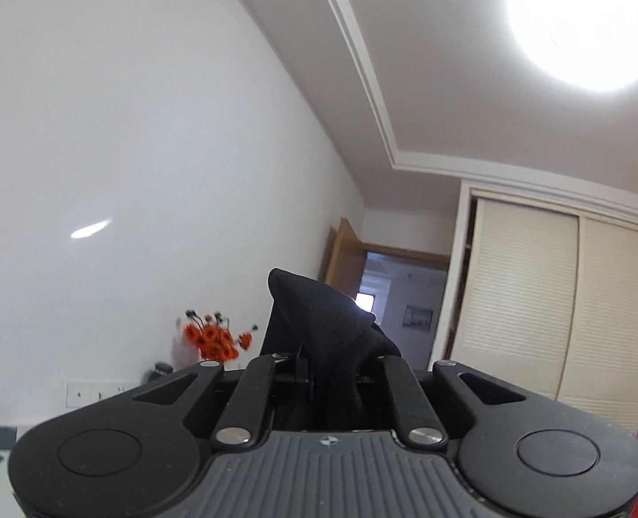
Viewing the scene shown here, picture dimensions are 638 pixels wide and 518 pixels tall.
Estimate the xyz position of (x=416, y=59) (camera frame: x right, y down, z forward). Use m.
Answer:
(0.481, -1.005, 1.393)

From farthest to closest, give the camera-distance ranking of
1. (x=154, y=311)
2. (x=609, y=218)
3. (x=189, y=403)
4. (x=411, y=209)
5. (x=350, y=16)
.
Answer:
(x=411, y=209)
(x=609, y=218)
(x=350, y=16)
(x=154, y=311)
(x=189, y=403)

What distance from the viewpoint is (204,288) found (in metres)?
1.232

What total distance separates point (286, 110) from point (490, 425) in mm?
1739

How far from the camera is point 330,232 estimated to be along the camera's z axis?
2.339 m

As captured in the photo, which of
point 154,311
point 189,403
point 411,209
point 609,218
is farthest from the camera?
point 411,209

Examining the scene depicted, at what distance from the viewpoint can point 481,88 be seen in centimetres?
140.6

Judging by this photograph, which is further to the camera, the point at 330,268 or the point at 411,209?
the point at 411,209

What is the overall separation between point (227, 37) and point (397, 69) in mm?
896

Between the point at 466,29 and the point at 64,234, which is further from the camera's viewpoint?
the point at 466,29

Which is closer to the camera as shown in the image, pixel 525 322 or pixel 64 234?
pixel 64 234

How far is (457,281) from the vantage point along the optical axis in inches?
78.56

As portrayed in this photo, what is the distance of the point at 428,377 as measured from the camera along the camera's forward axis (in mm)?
89

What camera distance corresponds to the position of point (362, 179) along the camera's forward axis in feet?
8.408

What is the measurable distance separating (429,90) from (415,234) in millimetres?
1453

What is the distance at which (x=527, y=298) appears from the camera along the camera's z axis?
1846 mm

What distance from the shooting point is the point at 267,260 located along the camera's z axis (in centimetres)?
160.8

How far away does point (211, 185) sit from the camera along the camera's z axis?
1.201 meters

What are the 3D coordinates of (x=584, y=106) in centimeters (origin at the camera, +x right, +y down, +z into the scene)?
(135.1, -78.9, 114.2)

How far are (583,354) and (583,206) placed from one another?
3.334 feet

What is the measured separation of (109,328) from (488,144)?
2197 millimetres

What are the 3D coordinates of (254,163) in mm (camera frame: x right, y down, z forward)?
(-287, -427, 1419)

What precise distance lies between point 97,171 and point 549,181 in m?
2.454
